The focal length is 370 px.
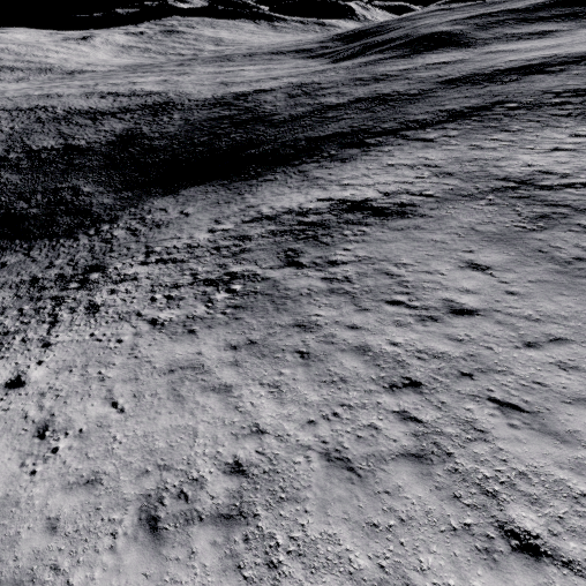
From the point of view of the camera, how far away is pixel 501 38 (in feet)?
245

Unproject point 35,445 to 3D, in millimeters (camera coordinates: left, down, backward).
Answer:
(7486, 4471, -11262)

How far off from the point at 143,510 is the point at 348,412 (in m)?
5.04

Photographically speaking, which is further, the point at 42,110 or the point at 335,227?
the point at 42,110

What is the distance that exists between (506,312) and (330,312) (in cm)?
581

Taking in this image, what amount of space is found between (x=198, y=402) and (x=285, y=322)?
167 inches

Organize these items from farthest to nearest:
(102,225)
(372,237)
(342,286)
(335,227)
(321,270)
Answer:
(102,225)
(335,227)
(372,237)
(321,270)
(342,286)

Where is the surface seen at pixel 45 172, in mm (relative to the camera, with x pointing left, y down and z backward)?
(34537, -16896, -54320)

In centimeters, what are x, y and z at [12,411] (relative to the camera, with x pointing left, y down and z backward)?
(967, 410, -1340)

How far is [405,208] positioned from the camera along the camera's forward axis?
806 inches

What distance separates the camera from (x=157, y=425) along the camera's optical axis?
10634mm

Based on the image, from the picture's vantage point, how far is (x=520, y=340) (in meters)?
9.77

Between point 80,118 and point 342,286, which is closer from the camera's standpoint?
point 342,286

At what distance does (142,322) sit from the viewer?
17282 mm

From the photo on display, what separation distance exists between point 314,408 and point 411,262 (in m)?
8.35

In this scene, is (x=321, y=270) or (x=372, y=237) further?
(x=372, y=237)

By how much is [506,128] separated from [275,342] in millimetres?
27572

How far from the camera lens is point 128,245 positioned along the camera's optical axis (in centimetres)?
3086

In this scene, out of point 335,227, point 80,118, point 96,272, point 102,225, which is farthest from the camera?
point 80,118

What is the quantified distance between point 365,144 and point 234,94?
50.9 metres

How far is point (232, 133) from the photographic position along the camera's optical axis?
51.4 metres

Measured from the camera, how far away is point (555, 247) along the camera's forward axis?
13347mm

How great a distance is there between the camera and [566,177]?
18.5 m
